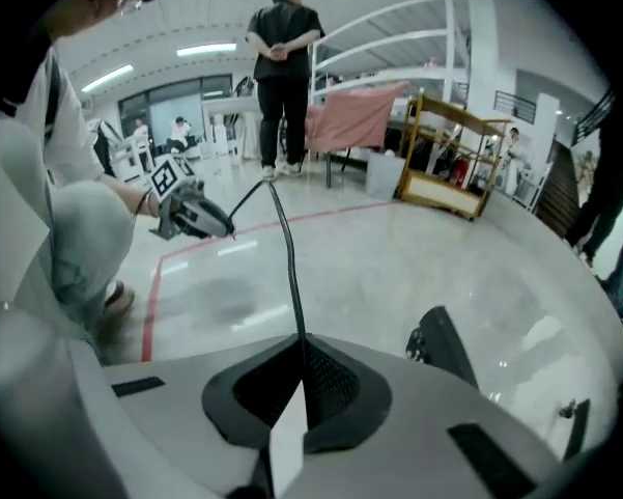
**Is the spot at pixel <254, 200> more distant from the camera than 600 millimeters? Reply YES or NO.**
YES

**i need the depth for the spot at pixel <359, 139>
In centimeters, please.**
88.8 centimeters

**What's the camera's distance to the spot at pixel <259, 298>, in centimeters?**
34.2 centimeters

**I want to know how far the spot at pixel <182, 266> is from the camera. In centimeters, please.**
39.7 centimeters

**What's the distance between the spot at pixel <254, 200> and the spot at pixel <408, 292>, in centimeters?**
79.9 centimeters

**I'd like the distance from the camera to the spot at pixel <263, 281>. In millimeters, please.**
382 millimeters

